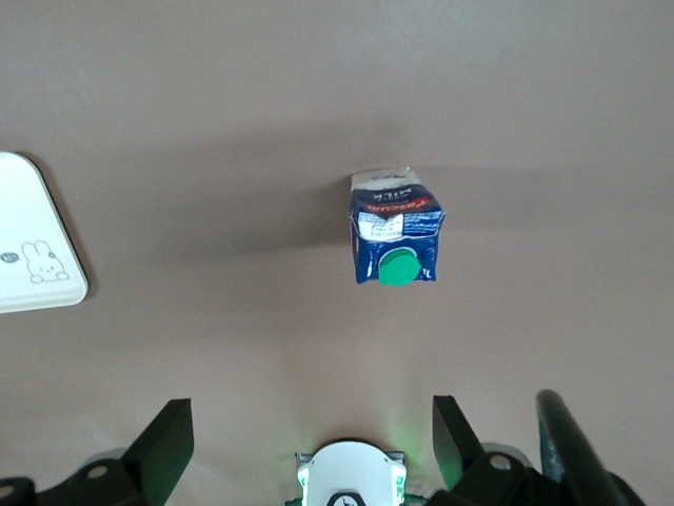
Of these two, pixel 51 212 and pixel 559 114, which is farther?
pixel 51 212

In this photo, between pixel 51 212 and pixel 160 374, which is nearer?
pixel 51 212

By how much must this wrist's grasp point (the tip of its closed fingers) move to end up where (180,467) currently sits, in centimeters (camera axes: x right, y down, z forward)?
(-4.3, 1.2, -2.8)

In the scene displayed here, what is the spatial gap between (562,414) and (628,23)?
0.483 meters

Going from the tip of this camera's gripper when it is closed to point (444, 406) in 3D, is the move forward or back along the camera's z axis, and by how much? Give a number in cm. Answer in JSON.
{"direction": "back", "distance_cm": 2.3}

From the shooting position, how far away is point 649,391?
0.619 meters

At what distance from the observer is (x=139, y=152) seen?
0.508m

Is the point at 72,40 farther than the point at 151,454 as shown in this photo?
Yes

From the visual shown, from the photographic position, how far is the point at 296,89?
469 mm

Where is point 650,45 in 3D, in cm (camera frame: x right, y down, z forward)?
(33.2, -22.3, 43.3)

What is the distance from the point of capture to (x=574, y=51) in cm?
43.8

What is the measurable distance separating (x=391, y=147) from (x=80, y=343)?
1.836ft

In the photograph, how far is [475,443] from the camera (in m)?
0.115

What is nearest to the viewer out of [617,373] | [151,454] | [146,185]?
[151,454]

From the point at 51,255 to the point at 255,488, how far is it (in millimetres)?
535

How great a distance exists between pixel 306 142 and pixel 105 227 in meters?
0.302

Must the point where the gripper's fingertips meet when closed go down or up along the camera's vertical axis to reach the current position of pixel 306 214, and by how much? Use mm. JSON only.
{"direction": "up", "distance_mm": 112}

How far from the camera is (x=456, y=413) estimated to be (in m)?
0.130

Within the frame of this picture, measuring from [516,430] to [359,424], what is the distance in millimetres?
258

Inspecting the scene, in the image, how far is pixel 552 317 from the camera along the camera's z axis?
57.4cm

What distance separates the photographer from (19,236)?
1.834 feet

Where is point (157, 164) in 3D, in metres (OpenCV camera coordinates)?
(-0.230, -0.113, 0.513)

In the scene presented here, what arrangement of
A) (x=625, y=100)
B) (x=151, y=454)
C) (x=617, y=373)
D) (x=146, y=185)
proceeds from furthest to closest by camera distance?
(x=617, y=373) → (x=146, y=185) → (x=625, y=100) → (x=151, y=454)

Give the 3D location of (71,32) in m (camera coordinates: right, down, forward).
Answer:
(-0.303, -0.251, 0.456)

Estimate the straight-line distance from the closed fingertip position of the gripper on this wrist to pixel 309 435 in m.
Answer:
0.585

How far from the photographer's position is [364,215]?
0.320 meters

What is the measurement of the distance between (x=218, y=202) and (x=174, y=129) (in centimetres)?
10.3
